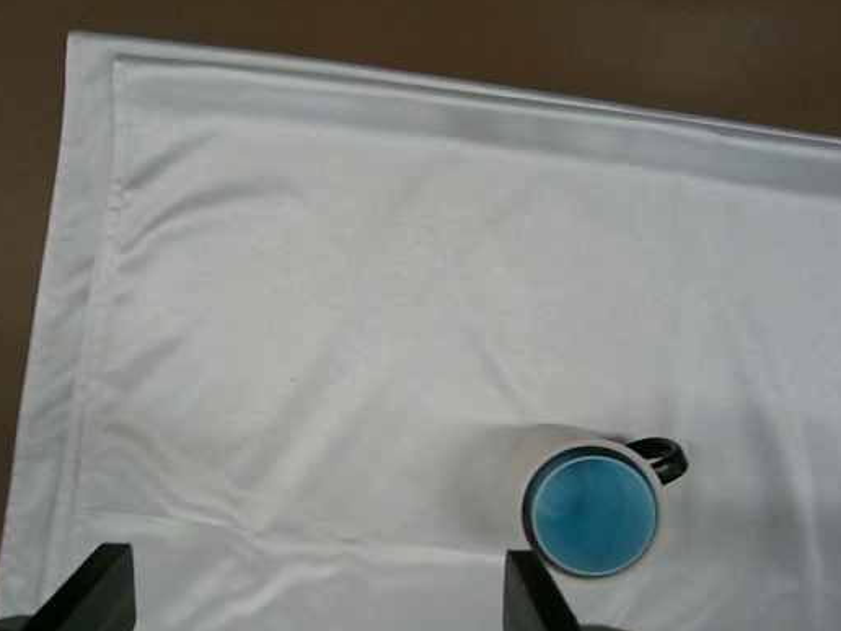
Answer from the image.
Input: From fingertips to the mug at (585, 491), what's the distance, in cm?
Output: 30
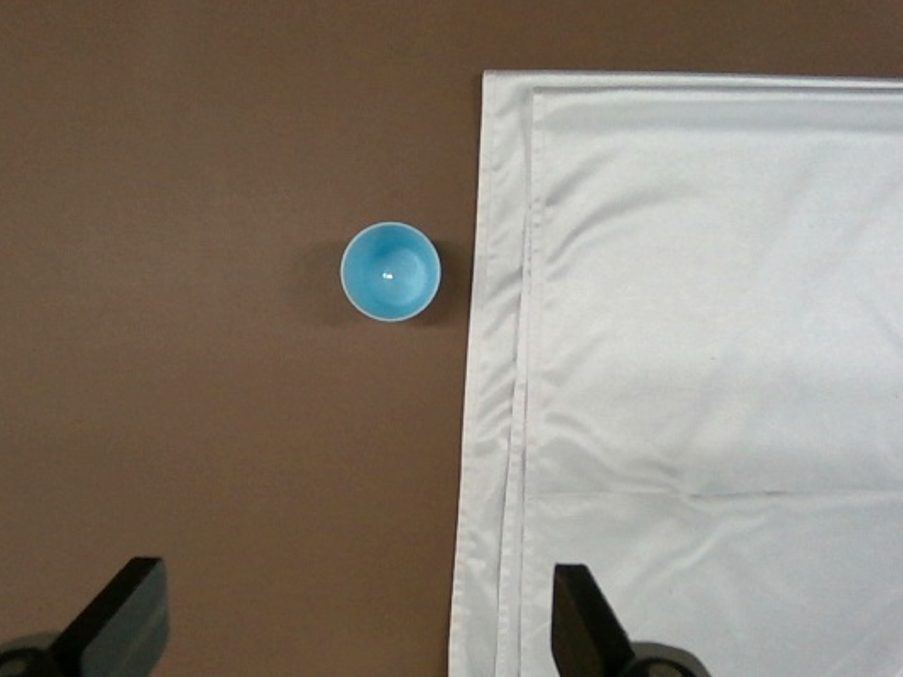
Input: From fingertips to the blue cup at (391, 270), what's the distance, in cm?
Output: 43
